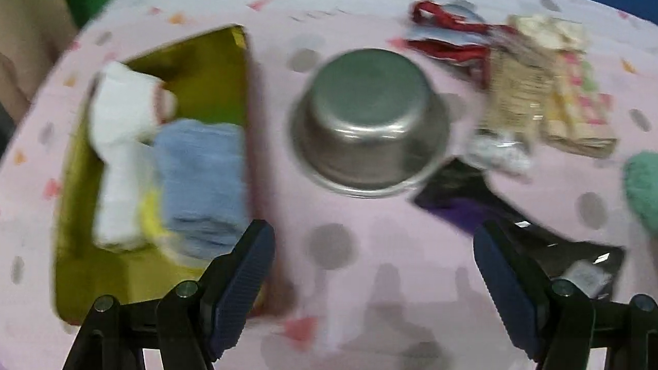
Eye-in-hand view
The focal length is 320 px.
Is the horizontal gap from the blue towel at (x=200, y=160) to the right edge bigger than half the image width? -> yes
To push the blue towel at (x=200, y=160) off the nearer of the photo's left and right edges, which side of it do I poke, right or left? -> right
